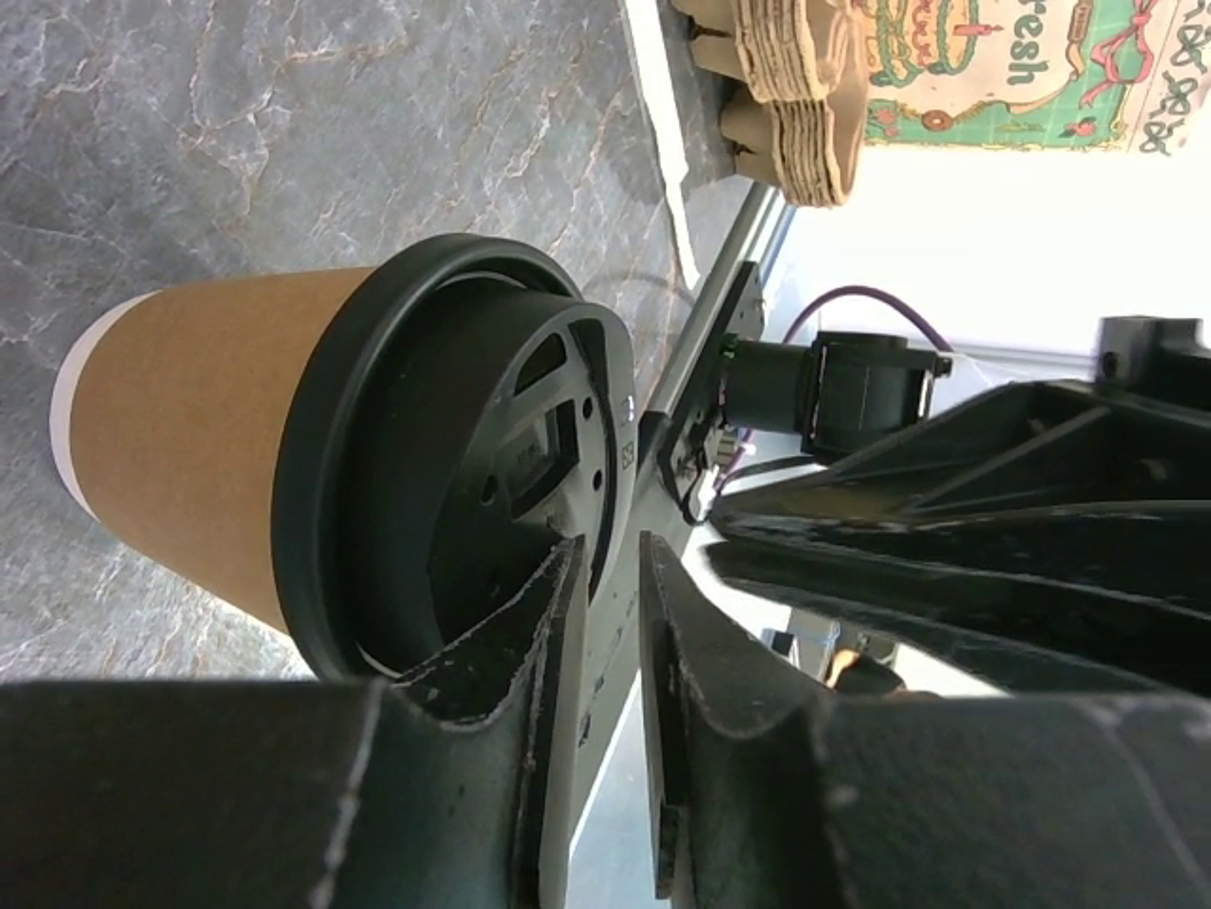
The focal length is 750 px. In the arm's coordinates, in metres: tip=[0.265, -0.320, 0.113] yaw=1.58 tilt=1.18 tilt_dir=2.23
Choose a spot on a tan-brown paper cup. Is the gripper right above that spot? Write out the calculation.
Tan-brown paper cup: pixel (171, 406)
Where the gripper would land: (250, 476)
Error right in the image ~ -0.046 m
Error up in the image ~ 0.032 m
Image right, in the arm's axes = (cos(yaw), sin(yaw)) = (cos(1.58), sin(1.58)) = (-0.009, 1.000)
Image up, in the arm's axes = (-sin(yaw), cos(yaw)) = (-1.000, -0.009)
Move = error right * image right + error up * image up = -0.046 * (-0.009, 1.000) + 0.032 * (-1.000, -0.009) = (-0.032, -0.046) m
Goal = tip + move = (0.265, -0.320) + (-0.032, -0.046) = (0.233, -0.366) m
Length of the move = sqrt((-0.032)**2 + (-0.046)**2) = 0.056 m
Lined up (within 0.02 m)? 0.056 >= 0.02, so no
